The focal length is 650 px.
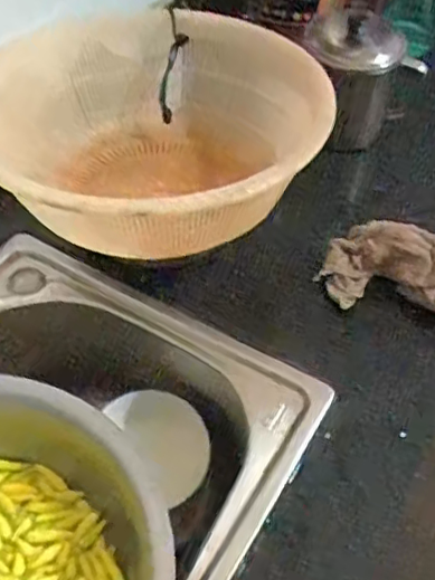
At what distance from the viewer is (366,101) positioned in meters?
0.74

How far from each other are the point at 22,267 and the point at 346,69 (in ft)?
1.29

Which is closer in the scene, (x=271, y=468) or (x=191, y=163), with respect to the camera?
(x=271, y=468)

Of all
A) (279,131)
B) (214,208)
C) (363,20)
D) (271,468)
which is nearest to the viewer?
(214,208)

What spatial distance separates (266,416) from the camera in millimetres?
566

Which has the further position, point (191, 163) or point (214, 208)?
point (191, 163)

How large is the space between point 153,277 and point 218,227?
0.17 meters

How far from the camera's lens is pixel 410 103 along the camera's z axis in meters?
0.74

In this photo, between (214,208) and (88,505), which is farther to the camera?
(88,505)

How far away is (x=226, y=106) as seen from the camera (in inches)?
26.37

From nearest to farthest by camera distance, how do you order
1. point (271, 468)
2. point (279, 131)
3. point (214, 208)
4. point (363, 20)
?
point (214, 208), point (271, 468), point (279, 131), point (363, 20)

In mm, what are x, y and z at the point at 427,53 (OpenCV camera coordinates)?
(277, -311, 864)

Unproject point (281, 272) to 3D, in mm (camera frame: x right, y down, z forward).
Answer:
(63, -17, 638)

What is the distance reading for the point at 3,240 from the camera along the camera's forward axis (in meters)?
0.67

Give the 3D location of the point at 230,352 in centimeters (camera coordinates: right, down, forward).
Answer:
(1.2, 5.7, 59.4)

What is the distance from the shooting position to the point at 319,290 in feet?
2.09

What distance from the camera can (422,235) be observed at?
62.4 cm

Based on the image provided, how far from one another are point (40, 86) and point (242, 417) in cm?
36.2

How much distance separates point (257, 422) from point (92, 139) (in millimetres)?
323

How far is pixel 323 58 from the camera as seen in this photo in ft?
2.38

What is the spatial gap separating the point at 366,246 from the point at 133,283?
0.23m

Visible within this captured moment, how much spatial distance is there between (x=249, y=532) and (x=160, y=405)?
6.37 inches

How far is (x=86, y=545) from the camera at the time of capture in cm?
54.7
